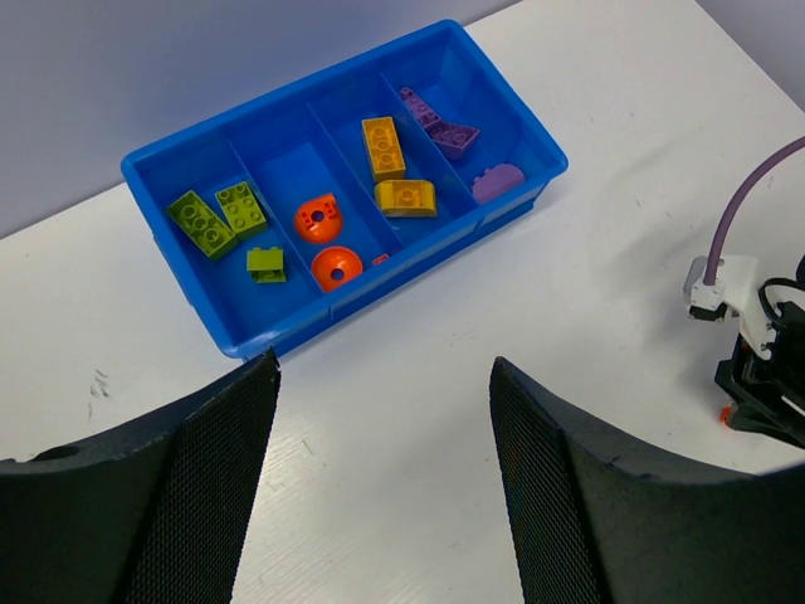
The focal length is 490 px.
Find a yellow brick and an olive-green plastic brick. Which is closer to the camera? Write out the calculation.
Yellow brick: at (381, 141), depth ~ 50.4 cm
Olive-green plastic brick: at (194, 217), depth ~ 45.7 cm
Depths: 45.7 < 50.4
Closer to the camera: olive-green plastic brick
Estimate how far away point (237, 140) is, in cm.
45.1
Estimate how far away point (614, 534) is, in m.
0.06
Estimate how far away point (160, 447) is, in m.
0.08
